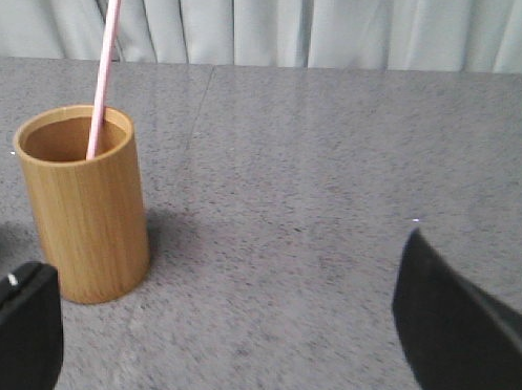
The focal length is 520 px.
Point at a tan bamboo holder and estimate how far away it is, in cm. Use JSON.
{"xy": [85, 201], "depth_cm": 34.6}
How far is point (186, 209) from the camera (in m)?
0.492
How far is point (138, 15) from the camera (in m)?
0.752
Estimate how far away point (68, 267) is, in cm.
38.0
